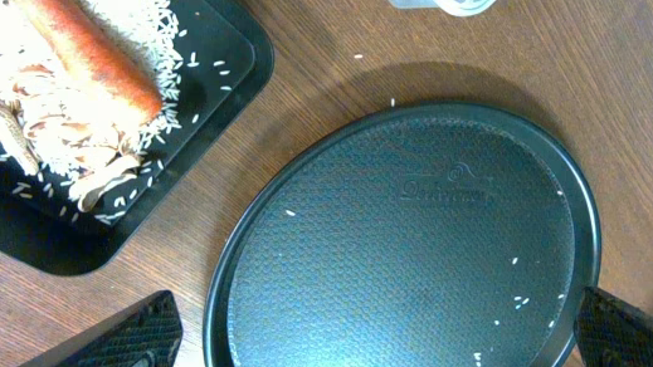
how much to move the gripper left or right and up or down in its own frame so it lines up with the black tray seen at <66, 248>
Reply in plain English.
In the gripper's own frame, pointing the fingers straight at the black tray seen at <66, 248> calls for a shift of 20.1 cm to the left and 8.8 cm down.
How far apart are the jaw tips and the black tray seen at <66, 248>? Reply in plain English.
The straight-line distance between the gripper tips and the black tray seen at <66, 248> is 25.9 cm.
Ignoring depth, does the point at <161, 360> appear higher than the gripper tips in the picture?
No.
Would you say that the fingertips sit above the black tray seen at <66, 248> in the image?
No.
